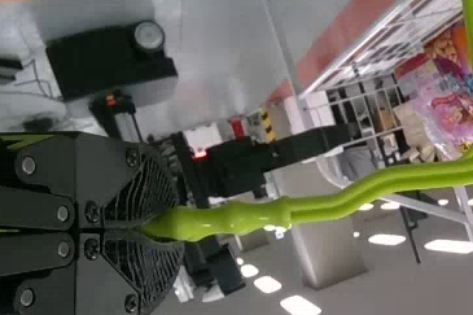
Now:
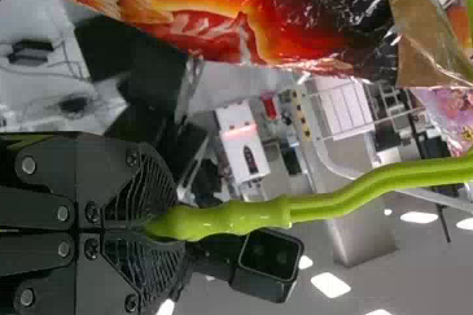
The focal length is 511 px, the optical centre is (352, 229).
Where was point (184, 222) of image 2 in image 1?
moved
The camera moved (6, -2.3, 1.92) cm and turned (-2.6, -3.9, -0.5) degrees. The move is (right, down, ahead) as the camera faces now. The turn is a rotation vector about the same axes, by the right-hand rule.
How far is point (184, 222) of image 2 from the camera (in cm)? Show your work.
Same point in image 1: it moved, so can't triangulate
Estimated depth ~ 18.5 cm
